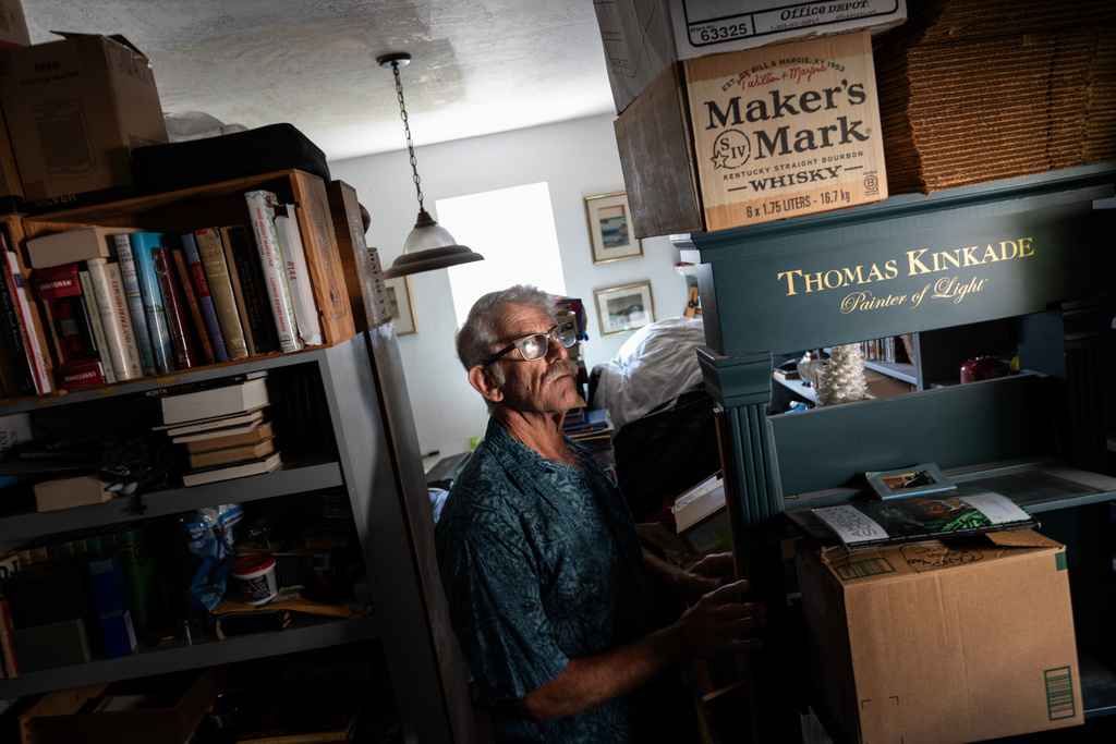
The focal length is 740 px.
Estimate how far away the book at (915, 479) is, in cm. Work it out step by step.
Edge pixels: (870, 486), (945, 475)
Real span ~ 12.8 cm
Span in the image = sqrt((945 - 870)**2 + (486 - 475)**2) = 76 px
Depth = focal length * real span / span in the image = 740 * 12.8 / 76 = 124.6 cm
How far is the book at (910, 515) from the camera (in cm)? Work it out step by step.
Edge pixels: (829, 528), (1017, 505)
Real span ~ 29.3 cm
Span in the image = sqrt((1017 - 829)**2 + (528 - 505)**2) = 189 px
Depth = focal length * real span / span in the image = 740 * 29.3 / 189 = 114.7 cm
